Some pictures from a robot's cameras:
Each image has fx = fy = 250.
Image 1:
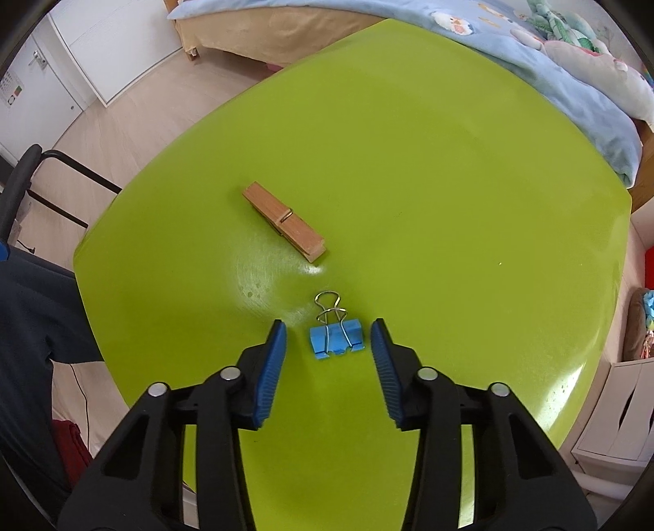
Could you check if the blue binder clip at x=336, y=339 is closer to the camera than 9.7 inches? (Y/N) Y
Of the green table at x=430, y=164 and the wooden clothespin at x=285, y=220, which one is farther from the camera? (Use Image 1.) The green table
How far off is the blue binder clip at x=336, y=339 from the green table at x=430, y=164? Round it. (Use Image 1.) About 5 inches
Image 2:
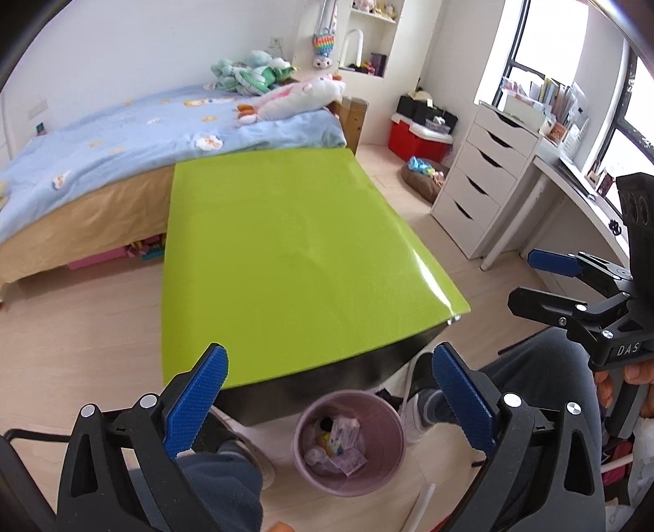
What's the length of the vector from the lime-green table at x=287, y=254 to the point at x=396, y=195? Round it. About 44 inches
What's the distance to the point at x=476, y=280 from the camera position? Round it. About 40 inches
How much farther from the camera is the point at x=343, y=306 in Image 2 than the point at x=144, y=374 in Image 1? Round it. 9 inches
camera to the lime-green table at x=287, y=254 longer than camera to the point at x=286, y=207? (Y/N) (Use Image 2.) N
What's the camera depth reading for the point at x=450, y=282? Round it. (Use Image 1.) About 5 inches
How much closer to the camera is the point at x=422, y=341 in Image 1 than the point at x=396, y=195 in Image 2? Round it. 48 inches
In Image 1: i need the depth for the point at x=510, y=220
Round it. About 6 inches
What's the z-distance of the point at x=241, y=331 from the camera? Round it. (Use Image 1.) About 5 inches
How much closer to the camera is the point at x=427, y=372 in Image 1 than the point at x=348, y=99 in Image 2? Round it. 22 inches
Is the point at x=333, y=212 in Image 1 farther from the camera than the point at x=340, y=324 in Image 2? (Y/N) N
